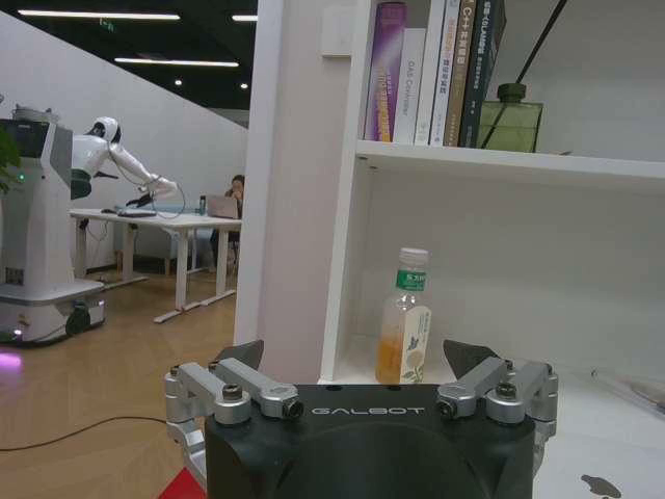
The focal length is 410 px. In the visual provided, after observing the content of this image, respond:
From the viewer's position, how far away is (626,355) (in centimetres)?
73.3

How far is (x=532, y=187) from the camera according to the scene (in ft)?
2.402

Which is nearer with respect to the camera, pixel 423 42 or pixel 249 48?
pixel 423 42

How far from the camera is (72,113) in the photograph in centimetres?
381.2

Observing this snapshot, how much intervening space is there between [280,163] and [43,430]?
1584 millimetres

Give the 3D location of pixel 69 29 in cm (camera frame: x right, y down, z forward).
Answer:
(-378.1, -322.0, 578.7)

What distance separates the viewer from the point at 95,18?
588.9cm

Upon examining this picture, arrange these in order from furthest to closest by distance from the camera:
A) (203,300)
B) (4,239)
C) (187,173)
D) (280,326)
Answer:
(187,173) → (203,300) → (4,239) → (280,326)

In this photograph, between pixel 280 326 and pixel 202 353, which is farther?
pixel 202 353

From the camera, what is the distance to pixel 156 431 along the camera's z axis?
1.677 meters

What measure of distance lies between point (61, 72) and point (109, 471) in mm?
3712

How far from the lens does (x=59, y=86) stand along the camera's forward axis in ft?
12.027

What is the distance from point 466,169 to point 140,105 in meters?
4.979

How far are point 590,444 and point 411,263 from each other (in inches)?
11.76

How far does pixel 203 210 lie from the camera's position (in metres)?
4.569

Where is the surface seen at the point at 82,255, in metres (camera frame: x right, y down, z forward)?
(-2.127, 0.001, 3.434)

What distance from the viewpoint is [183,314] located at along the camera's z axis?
323.9cm

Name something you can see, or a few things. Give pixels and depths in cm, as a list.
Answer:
- drink bottle [405,322]: 56.5 cm
